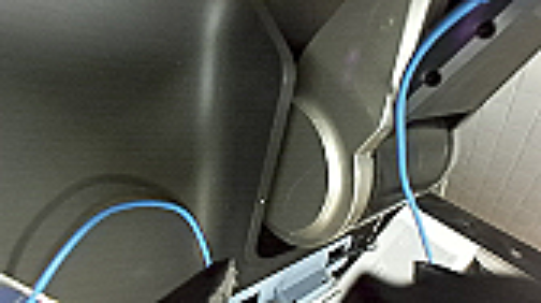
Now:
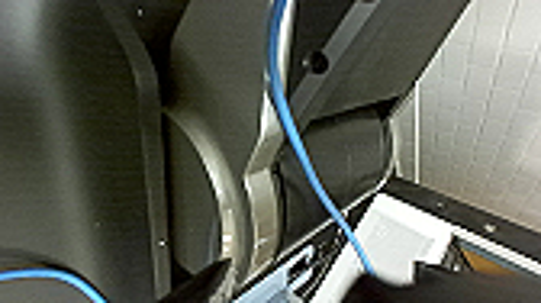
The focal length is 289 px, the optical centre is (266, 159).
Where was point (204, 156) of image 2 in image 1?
[323, 134]
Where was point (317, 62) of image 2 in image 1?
[430, 77]
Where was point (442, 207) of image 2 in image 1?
[468, 227]
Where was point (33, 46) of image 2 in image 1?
[209, 38]
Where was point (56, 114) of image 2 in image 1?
[210, 89]
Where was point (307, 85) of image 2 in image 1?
[421, 93]
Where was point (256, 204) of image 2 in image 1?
[359, 178]
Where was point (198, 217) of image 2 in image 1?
[303, 183]
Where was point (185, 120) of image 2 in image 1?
[310, 110]
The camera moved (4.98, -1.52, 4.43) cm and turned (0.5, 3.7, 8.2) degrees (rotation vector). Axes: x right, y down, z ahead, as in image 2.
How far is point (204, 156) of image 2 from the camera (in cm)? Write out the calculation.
In image 1: (323, 134)
Lens distortion: small
With the camera's turn undone = (323, 134) rotated by (-0.5, -3.7, -8.2) degrees = (300, 130)
Parallax in x = 300 - 204 = 96 px
Pixels from centre = 300 - 266 = 34 px
Depth = (focal length * move right - pixels from centre * move ahead) / parallax = (289 * 4.98 - 34 * 4.43) / 96 = (1439.22 - 150.62) / 96 = 1288.6 / 96 = 13.4 cm
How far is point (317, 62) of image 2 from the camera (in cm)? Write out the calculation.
In image 1: (430, 77)
Lens distortion: small
With the camera's turn undone = (430, 77) rotated by (-0.5, -3.7, -8.2) degrees = (393, 62)
Parallax in x = 393 - 317 = 76 px
Pixels from centre = 393 - 266 = 127 px
Depth = (focal length * move right - pixels from centre * move ahead) / parallax = (289 * 4.98 - 127 * 4.43) / 76 = (1439.22 - 562.61) / 76 = 876.61 / 76 = 11.5 cm
